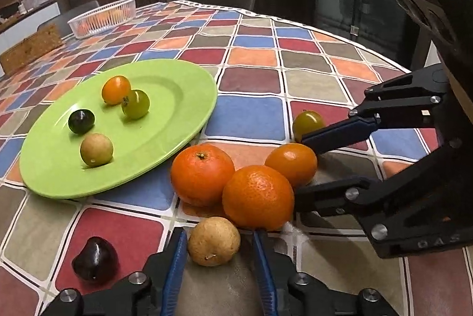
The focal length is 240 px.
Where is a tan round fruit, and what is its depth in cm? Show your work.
Pixel: (214, 242)
Opposite edges: (196, 225), (230, 259)
Size in the image = √((230 - 196)² + (259 - 225)²) = 48 px
True size ≈ 2.4 cm
Depth = focal length × true size / size in the image = 240 × 2.4 / 48 = 12.0 cm
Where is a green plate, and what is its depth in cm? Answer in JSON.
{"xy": [182, 90], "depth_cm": 23.2}
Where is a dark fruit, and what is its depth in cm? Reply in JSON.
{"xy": [96, 264], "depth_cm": 11.1}
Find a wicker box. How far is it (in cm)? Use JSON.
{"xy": [47, 39], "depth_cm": 56.9}
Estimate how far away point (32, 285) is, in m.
0.116
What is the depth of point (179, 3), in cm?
71.5
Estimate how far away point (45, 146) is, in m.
0.196
